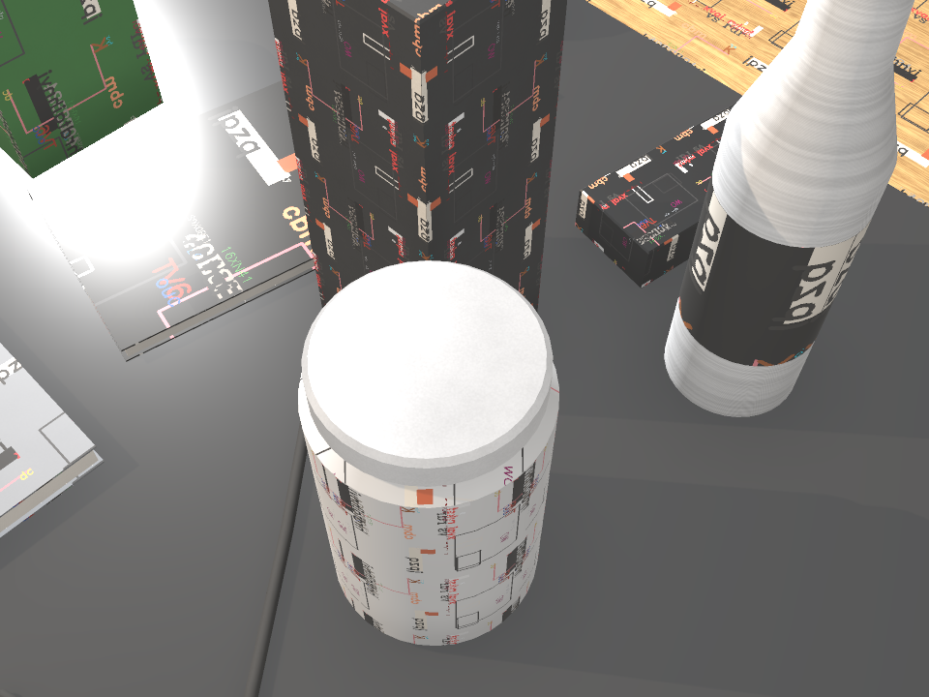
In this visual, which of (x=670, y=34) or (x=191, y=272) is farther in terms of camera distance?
(x=670, y=34)

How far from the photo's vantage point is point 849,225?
0.375 meters

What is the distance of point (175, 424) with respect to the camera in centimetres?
47.3

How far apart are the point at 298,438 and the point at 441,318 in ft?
0.512

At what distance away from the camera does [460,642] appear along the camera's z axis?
0.410 metres

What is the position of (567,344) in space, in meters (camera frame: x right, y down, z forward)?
(0.048, -0.002, 0.498)

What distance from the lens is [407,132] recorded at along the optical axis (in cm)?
35.0

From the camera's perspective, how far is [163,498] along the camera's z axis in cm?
45.2

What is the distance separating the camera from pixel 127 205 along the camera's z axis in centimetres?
53.4

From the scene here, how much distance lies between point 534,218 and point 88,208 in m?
0.234

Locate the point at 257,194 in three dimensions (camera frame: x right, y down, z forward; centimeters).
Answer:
(-10.3, -7.7, 53.9)

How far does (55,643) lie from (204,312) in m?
0.160

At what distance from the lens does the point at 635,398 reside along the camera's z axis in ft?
1.577

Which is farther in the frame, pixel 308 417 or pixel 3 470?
pixel 3 470

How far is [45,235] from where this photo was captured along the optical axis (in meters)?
0.535

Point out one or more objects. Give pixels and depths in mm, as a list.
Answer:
- book [184,221]: 528 mm

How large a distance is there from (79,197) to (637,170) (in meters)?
0.276

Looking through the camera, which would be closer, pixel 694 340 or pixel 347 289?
pixel 347 289
